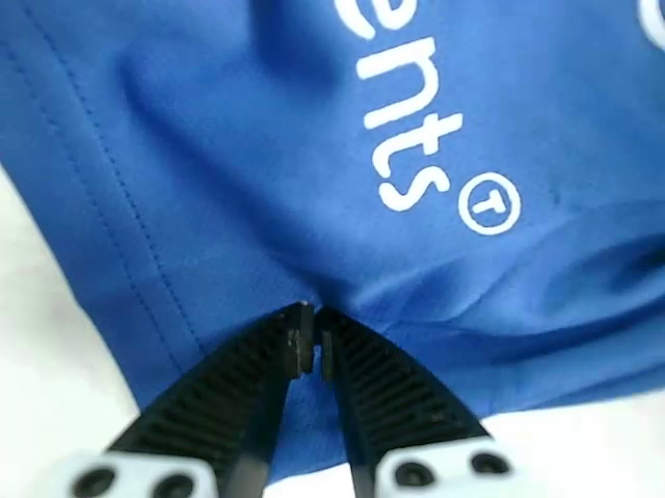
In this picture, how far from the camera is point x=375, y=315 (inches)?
5.2 in
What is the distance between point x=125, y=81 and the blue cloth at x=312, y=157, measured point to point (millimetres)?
43 mm
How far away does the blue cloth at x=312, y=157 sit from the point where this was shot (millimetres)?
111 mm
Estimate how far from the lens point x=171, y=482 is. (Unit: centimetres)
7.2 cm
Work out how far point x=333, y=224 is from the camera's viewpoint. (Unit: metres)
0.115 m
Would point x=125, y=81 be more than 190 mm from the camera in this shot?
no
